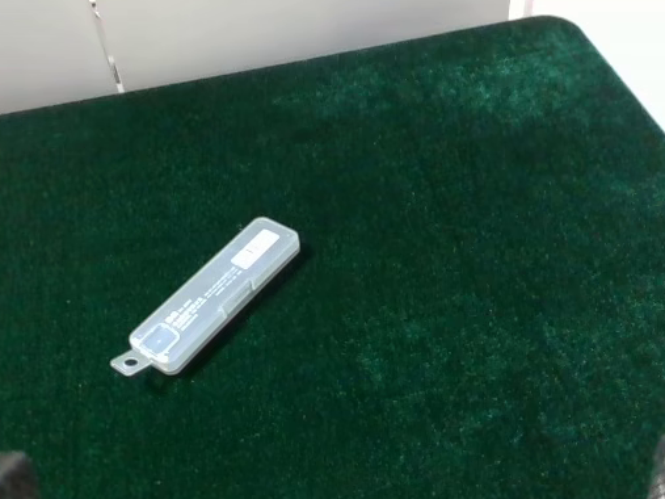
camera-to-pale translucent bar distance	19 in
